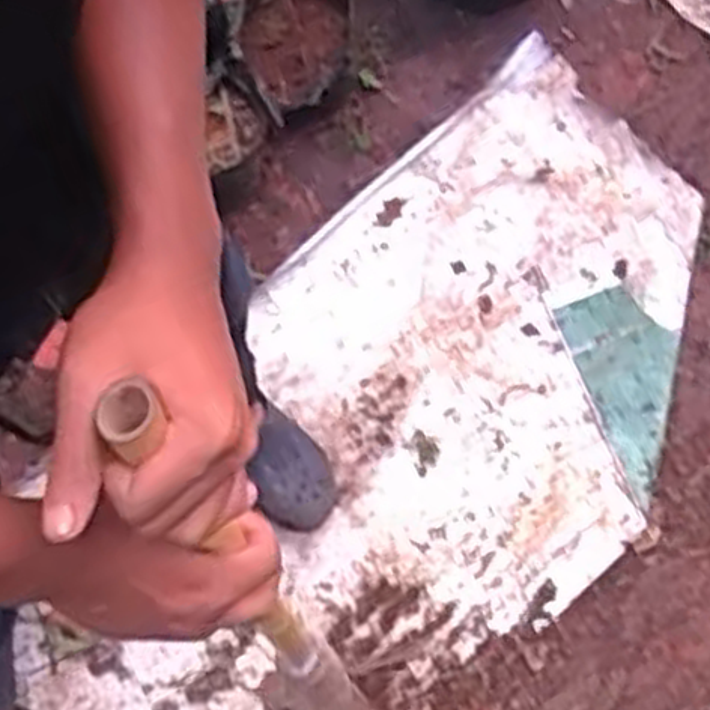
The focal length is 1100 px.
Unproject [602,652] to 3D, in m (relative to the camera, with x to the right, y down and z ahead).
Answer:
(0.305, 0.366, 1.365)

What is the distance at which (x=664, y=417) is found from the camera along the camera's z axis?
1400 millimetres

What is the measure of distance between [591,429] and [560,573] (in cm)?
18.6

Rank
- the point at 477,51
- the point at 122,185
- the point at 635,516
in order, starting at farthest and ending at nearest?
1. the point at 477,51
2. the point at 635,516
3. the point at 122,185

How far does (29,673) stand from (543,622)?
2.070ft

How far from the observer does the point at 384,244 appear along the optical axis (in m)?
1.471

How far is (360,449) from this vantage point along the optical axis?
4.682 feet

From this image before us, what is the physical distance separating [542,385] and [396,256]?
0.260 meters

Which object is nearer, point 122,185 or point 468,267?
point 122,185

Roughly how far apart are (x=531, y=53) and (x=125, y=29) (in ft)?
3.593

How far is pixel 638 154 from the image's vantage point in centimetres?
147.5

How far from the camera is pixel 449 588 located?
1.385 meters

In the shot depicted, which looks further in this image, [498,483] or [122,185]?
[498,483]

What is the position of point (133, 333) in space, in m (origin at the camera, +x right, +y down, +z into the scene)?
(-0.091, -0.009, 0.453)

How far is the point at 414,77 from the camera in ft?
4.976

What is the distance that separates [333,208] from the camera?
147.4 cm

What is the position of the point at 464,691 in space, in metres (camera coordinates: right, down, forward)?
(0.133, 0.409, 1.357)

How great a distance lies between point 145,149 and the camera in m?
0.480

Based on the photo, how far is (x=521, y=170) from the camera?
1486 millimetres

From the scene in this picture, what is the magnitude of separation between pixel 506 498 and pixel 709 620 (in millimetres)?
288

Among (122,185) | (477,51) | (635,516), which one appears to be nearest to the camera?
(122,185)

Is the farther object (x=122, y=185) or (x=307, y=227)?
(x=307, y=227)

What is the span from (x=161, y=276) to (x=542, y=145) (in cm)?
110.7
